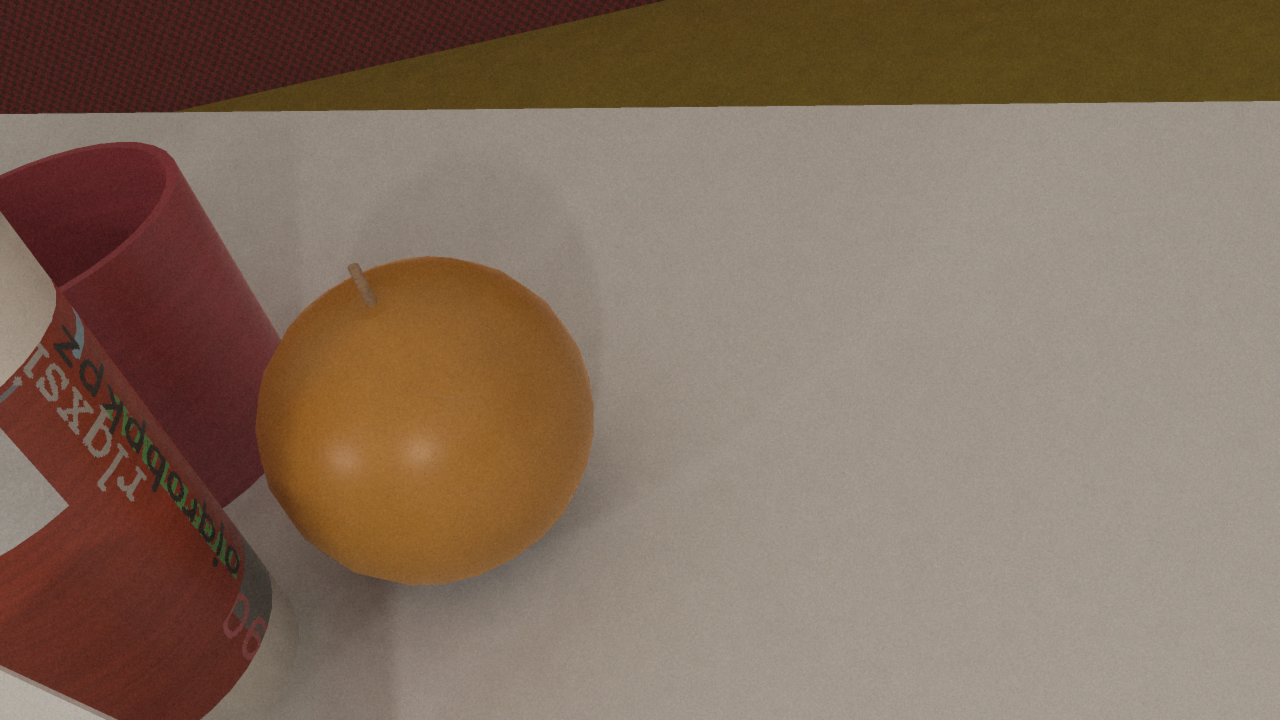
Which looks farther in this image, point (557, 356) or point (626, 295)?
point (626, 295)

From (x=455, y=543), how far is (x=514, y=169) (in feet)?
0.700

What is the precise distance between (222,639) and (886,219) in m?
0.222

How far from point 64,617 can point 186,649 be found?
2.9cm

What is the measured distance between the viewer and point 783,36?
248.7cm

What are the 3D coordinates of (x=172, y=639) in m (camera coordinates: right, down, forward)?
(-0.097, 0.058, 0.221)

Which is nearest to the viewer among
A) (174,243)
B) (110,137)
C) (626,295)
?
(174,243)

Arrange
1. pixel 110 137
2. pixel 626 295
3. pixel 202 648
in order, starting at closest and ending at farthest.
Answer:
pixel 202 648, pixel 626 295, pixel 110 137

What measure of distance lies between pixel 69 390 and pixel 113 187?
0.147m

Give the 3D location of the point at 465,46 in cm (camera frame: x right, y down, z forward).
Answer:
(-46.6, -83.7, 285.8)

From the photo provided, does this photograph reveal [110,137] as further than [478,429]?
Yes

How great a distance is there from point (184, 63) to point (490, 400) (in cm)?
302.9

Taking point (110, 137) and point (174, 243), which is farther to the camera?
point (110, 137)

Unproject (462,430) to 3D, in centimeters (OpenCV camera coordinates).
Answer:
(-3.7, 1.5, 22.1)

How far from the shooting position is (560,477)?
239 millimetres

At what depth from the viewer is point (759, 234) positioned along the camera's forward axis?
34.3 cm

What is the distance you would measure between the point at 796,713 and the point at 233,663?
4.85 inches

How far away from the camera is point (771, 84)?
233.3 cm

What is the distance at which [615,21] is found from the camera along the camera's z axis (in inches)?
108.64

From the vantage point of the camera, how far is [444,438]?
219 mm

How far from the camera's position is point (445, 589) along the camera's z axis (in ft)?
0.867

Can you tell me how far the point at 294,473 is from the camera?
22.7 centimetres

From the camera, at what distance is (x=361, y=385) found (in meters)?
0.221
